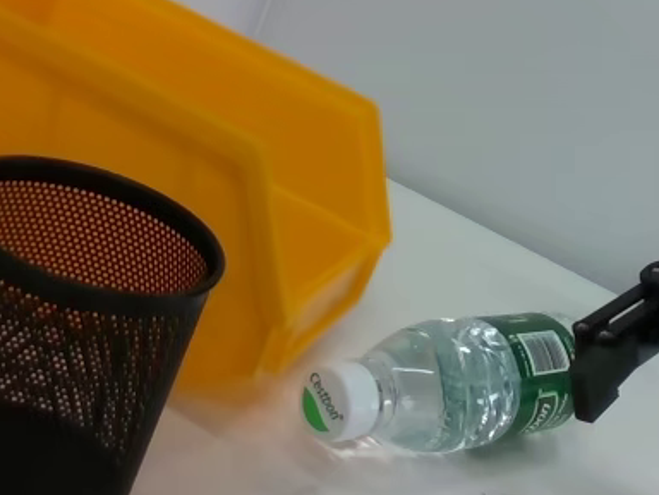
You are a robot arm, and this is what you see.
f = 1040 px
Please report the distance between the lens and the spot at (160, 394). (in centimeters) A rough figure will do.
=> 33 centimeters.
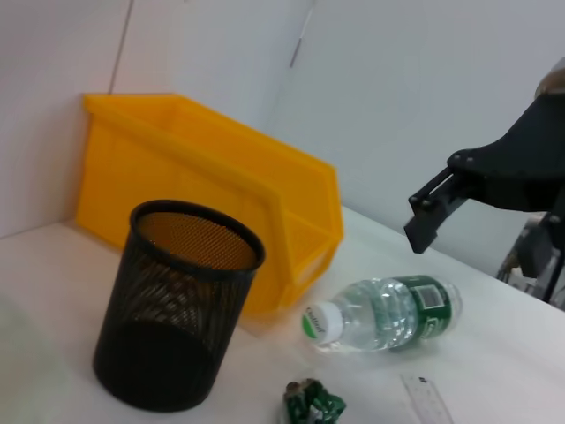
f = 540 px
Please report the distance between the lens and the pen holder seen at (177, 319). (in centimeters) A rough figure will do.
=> 30 centimeters.
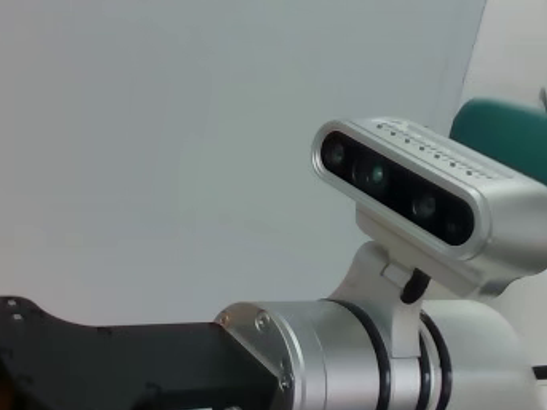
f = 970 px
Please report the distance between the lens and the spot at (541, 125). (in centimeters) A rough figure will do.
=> 167 centimeters.
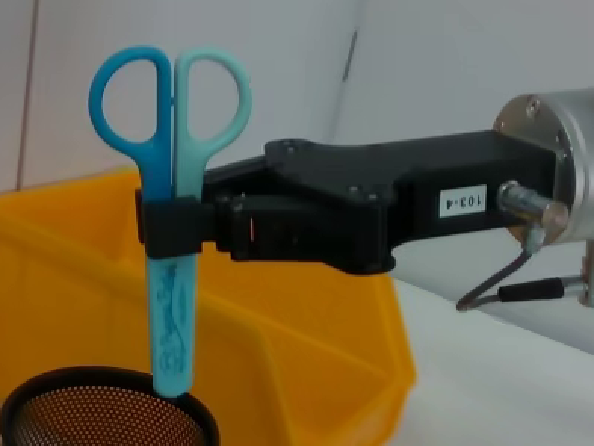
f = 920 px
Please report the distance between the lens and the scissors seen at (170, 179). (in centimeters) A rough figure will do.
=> 29 centimeters.
